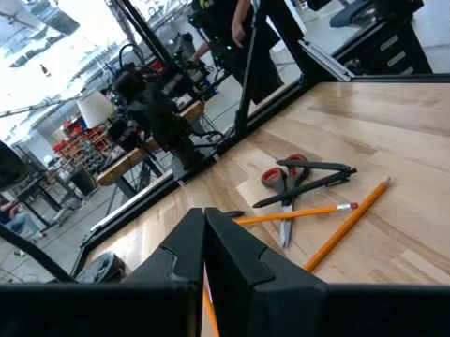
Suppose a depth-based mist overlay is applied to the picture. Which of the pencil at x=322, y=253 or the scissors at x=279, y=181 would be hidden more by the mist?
The scissors
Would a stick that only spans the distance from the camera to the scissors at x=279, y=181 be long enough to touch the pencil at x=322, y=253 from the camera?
Yes
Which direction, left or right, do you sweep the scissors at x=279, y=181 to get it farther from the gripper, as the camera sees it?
Right
